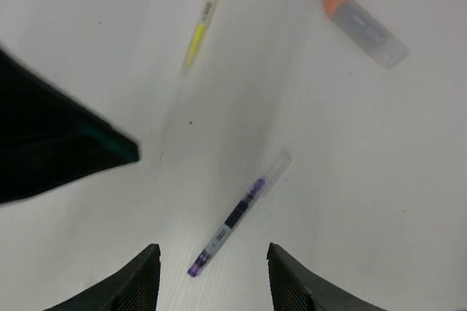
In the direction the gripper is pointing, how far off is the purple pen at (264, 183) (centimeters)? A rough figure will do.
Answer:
Ignoring sideways offset, the purple pen at (264, 183) is ahead of the fingertips along the approach axis by 14 cm.
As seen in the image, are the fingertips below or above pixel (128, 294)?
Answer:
In the image, the fingertips are above pixel (128, 294).
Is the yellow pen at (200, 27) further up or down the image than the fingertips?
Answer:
In the image, the yellow pen at (200, 27) appears further up.
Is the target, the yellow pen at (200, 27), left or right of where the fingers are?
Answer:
Relative to the gripper, the yellow pen at (200, 27) is on the left.
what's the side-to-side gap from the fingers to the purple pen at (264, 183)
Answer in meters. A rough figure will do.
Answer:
The TCP must translate sideways to align with the purple pen at (264, 183), by 0.05 m to the right.
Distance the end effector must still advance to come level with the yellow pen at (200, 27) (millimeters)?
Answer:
In the pointing direction, the distance still to close between the jaws and the yellow pen at (200, 27) is 288 mm.
